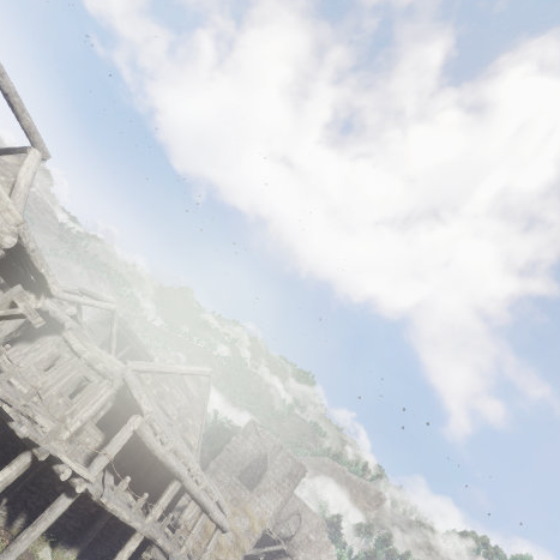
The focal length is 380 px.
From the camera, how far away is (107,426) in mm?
15005

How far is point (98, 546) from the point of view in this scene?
16549mm

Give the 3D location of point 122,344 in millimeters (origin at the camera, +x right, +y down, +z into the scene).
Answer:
(-16567, 6702, 39546)

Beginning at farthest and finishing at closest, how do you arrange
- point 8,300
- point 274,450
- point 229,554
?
point 274,450, point 229,554, point 8,300

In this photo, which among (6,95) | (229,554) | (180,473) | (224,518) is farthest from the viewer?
(229,554)

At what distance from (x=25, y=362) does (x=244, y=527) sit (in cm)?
2107

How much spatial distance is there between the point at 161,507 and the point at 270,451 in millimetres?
17951

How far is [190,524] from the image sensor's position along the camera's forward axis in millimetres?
28991

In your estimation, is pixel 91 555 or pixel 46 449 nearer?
pixel 46 449

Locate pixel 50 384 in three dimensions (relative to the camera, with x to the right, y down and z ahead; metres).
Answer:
(-9.16, 4.13, 14.97)

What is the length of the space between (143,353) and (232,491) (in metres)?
15.6

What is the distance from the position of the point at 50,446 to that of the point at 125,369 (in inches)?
183

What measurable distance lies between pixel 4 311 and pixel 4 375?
21.1 feet

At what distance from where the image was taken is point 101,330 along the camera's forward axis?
3726 cm

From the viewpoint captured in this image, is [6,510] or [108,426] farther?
[108,426]

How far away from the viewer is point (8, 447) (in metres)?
13.1

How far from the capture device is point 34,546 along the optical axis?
1349 centimetres

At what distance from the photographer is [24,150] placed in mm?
13252

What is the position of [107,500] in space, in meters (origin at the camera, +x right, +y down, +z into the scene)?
(-5.45, 6.86, 12.04)

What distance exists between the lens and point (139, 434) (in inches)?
526

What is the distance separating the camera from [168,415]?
59.1 feet

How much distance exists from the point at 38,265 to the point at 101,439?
7748 millimetres

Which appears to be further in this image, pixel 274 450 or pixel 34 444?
pixel 274 450
